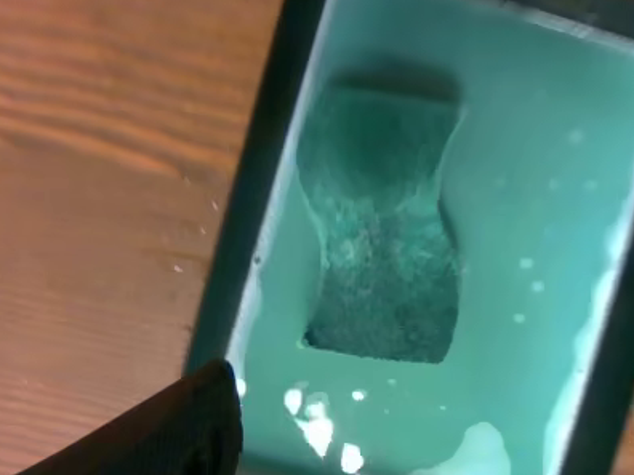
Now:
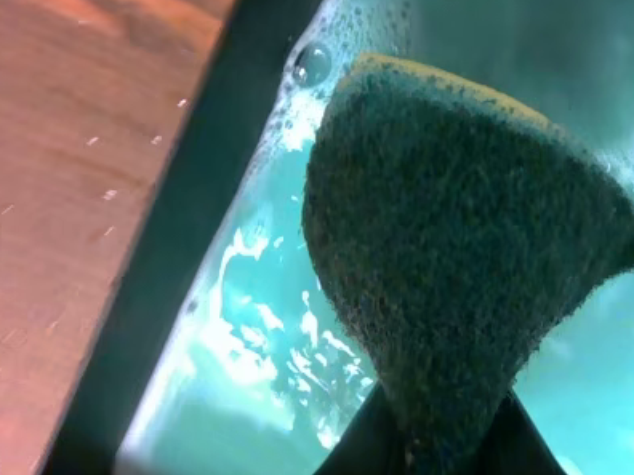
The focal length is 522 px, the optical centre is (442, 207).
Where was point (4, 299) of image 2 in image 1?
[121, 353]
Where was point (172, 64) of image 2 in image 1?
[208, 187]
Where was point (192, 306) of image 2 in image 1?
[240, 330]
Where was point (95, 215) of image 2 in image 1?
[173, 285]
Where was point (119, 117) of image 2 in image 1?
[181, 222]
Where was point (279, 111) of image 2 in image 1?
[275, 198]
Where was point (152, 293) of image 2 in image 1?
[214, 327]
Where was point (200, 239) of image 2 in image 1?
[240, 285]
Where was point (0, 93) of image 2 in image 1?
[111, 222]
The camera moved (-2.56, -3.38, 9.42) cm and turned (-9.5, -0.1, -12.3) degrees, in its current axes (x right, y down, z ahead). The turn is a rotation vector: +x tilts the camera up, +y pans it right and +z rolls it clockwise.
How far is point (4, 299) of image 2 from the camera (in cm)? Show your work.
Match in image 1: (121, 353)
Lens distortion: too large to triangulate
Estimated depth ≈ 15.6 cm
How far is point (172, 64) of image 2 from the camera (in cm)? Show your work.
Match in image 1: (208, 187)
Lens distortion: small
Without the rotation = (208, 187) rotated by (9.5, 0.1, 12.3) degrees = (222, 48)
Parallax in x = 222 - 172 = 50 px
Pixels from centre = 222 - 442 = -220 px
Depth = (focal length × move right - pixels from centre × move ahead) / parallax = (522 × (-2.56) - (-220) × 9.42) / 50 = (-1336.32 - (-2072.4)) / 50 = 736.08 / 50 = 14.7 cm
